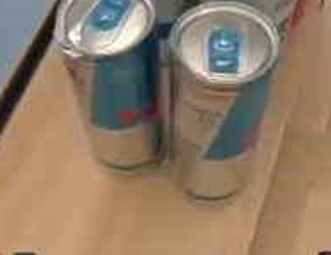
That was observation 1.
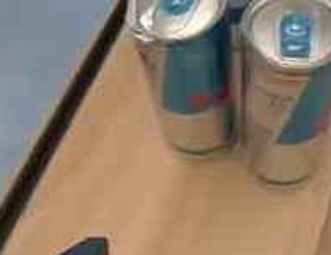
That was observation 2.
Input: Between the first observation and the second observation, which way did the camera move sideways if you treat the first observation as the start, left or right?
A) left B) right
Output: A
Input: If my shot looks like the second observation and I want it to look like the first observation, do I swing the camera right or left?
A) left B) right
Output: B
